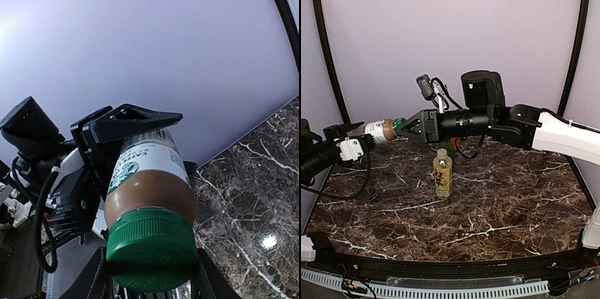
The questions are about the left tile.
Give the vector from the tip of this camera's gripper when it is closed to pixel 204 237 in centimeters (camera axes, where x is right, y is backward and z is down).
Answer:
(13.1, -38.2, 16.0)

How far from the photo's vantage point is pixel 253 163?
53.6cm

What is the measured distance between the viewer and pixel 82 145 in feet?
0.65

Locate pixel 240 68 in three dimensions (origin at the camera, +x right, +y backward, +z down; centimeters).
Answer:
(27.0, -56.1, -24.1)

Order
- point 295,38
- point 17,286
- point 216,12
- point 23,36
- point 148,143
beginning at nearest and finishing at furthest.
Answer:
point 148,143 < point 23,36 < point 216,12 < point 295,38 < point 17,286

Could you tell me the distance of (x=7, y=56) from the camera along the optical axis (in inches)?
16.79

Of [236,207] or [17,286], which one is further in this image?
[17,286]

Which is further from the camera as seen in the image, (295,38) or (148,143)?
(295,38)

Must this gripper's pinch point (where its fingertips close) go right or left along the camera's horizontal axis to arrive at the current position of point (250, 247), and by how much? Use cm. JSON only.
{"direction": "right", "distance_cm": 21.4}

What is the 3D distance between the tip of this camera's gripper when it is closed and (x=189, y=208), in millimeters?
32

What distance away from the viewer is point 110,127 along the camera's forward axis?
7.26 inches

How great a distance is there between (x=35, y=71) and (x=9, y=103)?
0.384 ft

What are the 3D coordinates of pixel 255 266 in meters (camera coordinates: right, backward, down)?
(0.215, -0.351, 0.238)

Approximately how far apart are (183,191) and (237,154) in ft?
1.78

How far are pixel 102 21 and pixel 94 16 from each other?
0.03 meters

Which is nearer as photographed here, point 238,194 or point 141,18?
point 141,18

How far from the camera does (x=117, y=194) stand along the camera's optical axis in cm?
10.9

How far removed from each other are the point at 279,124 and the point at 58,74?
0.64 metres

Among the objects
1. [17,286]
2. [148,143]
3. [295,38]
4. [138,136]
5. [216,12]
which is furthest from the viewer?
[17,286]

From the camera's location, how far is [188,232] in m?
0.09

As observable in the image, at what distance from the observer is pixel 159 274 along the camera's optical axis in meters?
0.08

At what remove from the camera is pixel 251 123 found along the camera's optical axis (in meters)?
0.66

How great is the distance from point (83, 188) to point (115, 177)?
4.6cm

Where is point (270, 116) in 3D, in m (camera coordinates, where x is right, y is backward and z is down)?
(0.423, -0.662, -0.115)

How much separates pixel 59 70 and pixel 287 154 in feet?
2.05

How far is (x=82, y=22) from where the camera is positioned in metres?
0.43

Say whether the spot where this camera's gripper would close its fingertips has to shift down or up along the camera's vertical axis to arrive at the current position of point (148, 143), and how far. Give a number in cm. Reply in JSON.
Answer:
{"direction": "up", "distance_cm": 5.7}
